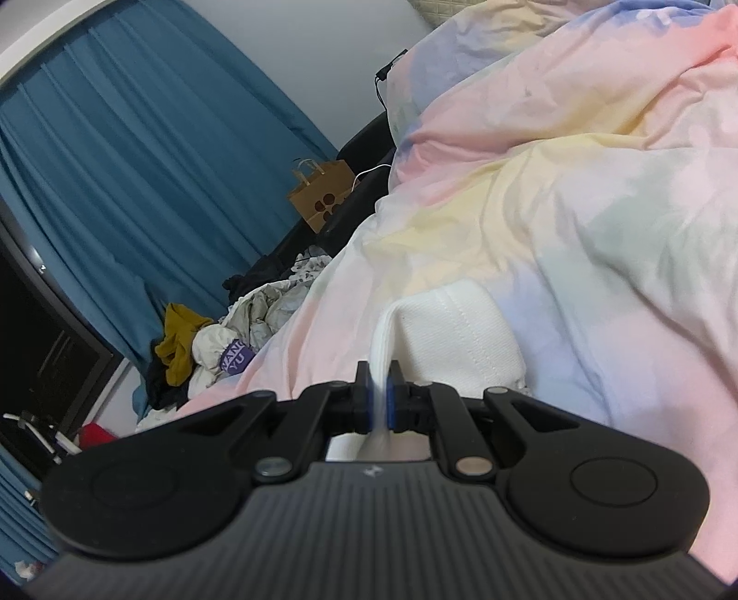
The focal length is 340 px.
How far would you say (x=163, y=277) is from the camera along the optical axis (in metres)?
1.345

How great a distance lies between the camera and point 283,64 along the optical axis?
4.860 feet

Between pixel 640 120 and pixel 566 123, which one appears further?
pixel 566 123

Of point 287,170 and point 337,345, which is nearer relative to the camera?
point 337,345

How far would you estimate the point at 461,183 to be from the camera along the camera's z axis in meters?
0.471

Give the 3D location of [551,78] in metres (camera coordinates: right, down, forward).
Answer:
(0.210, -0.255, 0.319)

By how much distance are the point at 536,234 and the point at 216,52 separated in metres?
2.056

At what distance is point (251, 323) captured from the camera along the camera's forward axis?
103.0 centimetres

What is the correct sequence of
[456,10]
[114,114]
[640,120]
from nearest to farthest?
[640,120], [456,10], [114,114]

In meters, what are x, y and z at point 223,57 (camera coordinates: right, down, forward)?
(-0.875, -1.321, 1.480)

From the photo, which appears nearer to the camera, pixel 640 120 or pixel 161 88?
pixel 640 120

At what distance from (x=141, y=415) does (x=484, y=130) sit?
1.483 meters

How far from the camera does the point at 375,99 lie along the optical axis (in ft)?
4.644

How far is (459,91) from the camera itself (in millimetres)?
505

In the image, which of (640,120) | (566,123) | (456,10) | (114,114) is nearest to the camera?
(640,120)

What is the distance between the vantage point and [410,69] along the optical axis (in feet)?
2.428

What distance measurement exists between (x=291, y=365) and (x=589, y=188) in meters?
0.368

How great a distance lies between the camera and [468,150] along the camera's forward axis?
0.520 metres

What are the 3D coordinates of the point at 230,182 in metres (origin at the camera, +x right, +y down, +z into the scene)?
(-0.726, -0.530, 1.539)

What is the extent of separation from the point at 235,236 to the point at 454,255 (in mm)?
1406

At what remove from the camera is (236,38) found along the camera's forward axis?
1436mm

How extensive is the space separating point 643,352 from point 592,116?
10.97 inches

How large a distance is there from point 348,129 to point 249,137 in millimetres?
523
